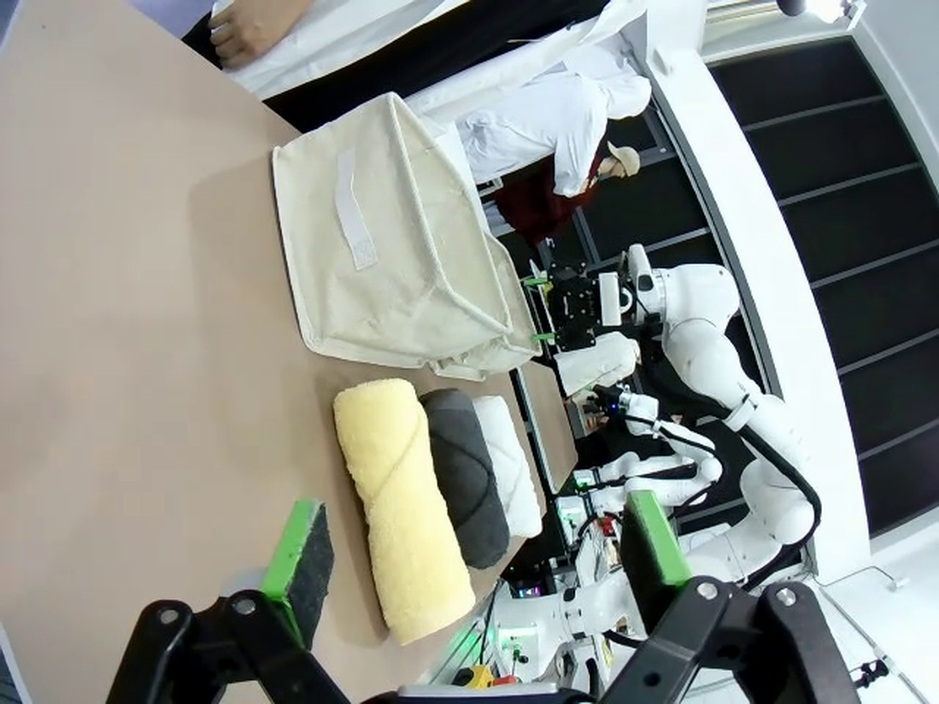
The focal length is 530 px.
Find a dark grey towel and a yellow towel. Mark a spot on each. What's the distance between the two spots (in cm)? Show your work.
Dark grey towel: at (458, 443), depth ~ 58.2 cm
Yellow towel: at (418, 568), depth ~ 39.7 cm
Offset across the image ~ 7.7 cm
Depth offset = 58.2 - 39.7 = 18.5 cm
Total distance = sqrt(offset across the image**2 + depth offset**2) = sqrt(7.7**2 + 18.5**2) = 20.0 cm
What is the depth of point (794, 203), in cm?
364.8
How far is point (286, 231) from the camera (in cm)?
45.6
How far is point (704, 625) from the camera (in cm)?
8.6
